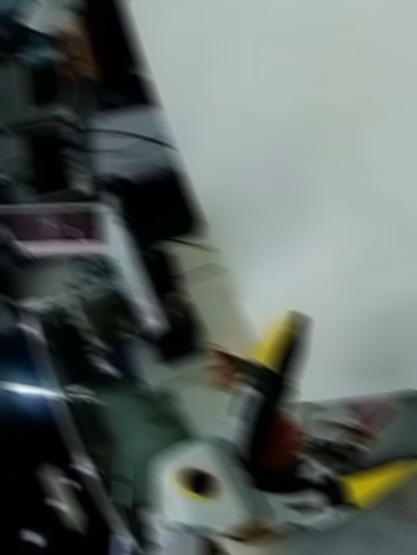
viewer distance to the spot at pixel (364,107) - 24.0 cm
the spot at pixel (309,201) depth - 34.3 cm
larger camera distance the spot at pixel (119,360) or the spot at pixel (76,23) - the spot at pixel (119,360)
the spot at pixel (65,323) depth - 378.3 cm
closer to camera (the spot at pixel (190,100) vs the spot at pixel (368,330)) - the spot at pixel (368,330)
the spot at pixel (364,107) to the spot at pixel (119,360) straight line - 330.6 cm
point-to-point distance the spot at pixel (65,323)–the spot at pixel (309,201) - 381.4 cm
